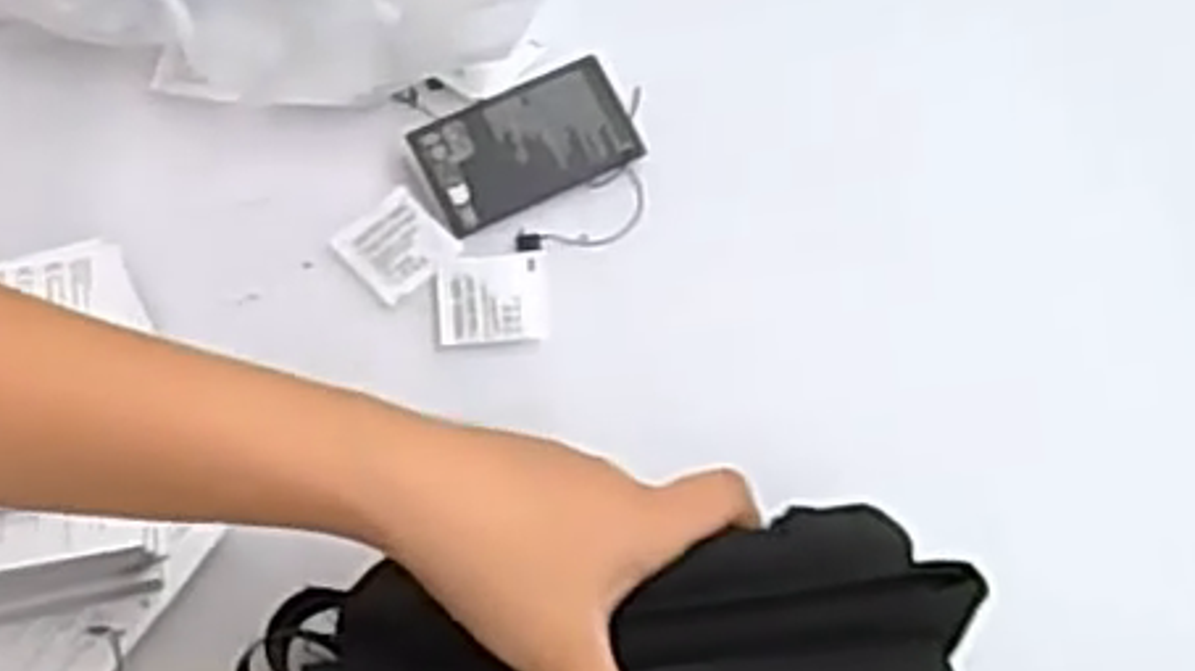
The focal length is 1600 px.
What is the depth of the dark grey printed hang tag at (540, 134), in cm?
66.5
